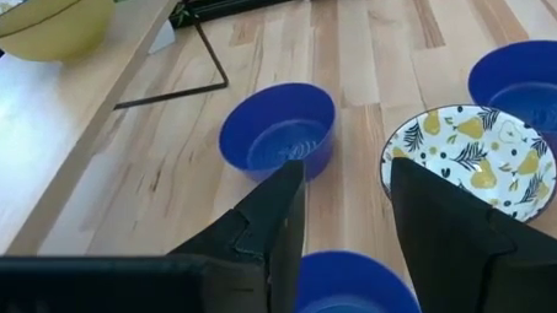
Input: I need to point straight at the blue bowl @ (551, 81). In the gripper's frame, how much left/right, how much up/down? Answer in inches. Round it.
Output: The in-plane displacement from the gripper axis to the blue bowl @ (551, 81) amounts to 9 inches right and 2 inches down.
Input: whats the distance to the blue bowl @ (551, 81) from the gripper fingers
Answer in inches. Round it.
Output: The distance from the fingertips to the blue bowl @ (551, 81) is 14 inches.
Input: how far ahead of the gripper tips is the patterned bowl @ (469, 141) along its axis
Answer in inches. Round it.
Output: The approach-axis offset between the TCP and the patterned bowl @ (469, 141) is 8 inches.
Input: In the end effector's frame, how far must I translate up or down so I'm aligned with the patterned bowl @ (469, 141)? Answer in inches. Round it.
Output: In the gripper's own frame, the vertical correction needed to align with the patterned bowl @ (469, 141) is 3 inches down.
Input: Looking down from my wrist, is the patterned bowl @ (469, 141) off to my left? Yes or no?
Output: No.
